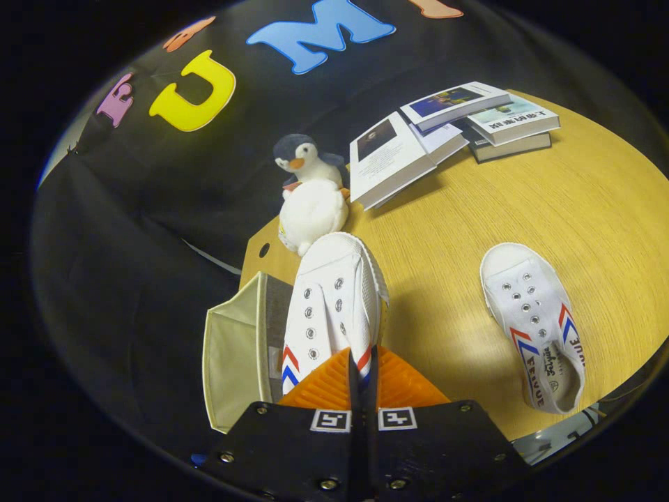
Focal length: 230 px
**Of the two, the spot at pixel (x=532, y=149) and the spot at pixel (x=181, y=346), which one is farther back?**
the spot at pixel (x=181, y=346)

**Check: the spot at pixel (x=460, y=191) nearer than 0.6 m to camera? (Y/N)**
Y

**Nearer to camera: the spot at pixel (x=283, y=239), or the spot at pixel (x=412, y=146)?**
the spot at pixel (x=412, y=146)

**The spot at pixel (x=316, y=219) vs the beige fabric storage box at (x=232, y=351): is the first one farther from the camera? (Y/N)**
Y

**The spot at pixel (x=316, y=219) to the beige fabric storage box at (x=232, y=351), how far? Measure in metres.**
0.32 m

**I want to know how far the spot at pixel (x=342, y=205) is from the camera. Measure in metres.**
0.44 m

